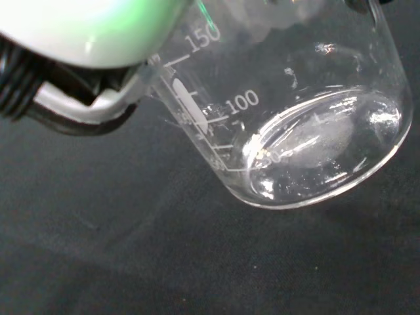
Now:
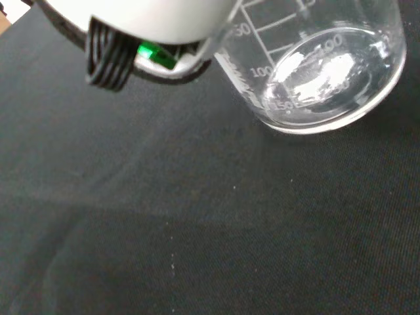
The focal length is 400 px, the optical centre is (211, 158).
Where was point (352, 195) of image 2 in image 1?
[381, 296]
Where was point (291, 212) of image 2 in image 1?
[315, 306]
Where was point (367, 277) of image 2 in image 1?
out of view
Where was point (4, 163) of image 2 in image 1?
[18, 203]
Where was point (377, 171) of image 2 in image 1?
[407, 271]
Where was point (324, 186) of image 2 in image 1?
[351, 281]
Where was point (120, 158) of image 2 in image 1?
[137, 215]
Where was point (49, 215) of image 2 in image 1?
[61, 270]
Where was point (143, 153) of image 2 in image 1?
[160, 212]
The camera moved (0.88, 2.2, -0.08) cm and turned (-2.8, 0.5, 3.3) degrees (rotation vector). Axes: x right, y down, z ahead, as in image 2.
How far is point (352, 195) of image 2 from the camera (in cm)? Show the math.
Same point in image 1: (381, 296)
Lens distortion: small
Without the rotation = (381, 296) rotated by (2.8, -0.5, -3.3) degrees = (381, 264)
Disparity in y = 264 − 195 = 69 px
Pixels from centre = 264 − 158 = 106 px
Depth = (focal length × move down − pixels from centre × move ahead) / disparity = (400 × 2.2 − 106 × (-0.08)) / 69 = (880 − (-8.48)) / 69 = 888.48 / 69 = 12.9 cm
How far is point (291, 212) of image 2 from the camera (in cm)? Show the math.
Same point in image 1: (315, 306)
Lens distortion: small
Without the rotation = (315, 306) rotated by (2.8, -0.5, -3.3) degrees = (317, 278)
Disparity in y = 278 − 212 = 66 px
Pixels from centre = 278 − 158 = 120 px
Depth = (focal length × move down − pixels from centre × move ahead) / disparity = (400 × 2.2 − 120 × (-0.08)) / 66 = (880 − (-9.6)) / 66 = 889.6 / 66 = 13.5 cm
